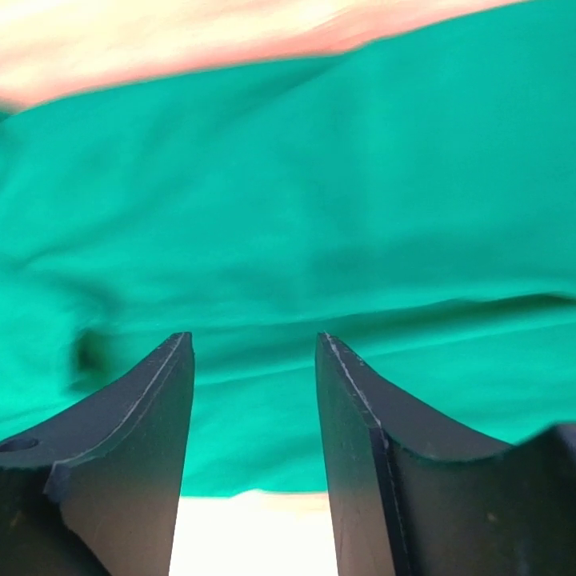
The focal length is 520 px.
- how much further forward from the jaw tips to the green cloth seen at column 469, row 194
(in millimeters)
- 84 mm.
- To center the gripper on the green cloth, go left or right?
- Right.
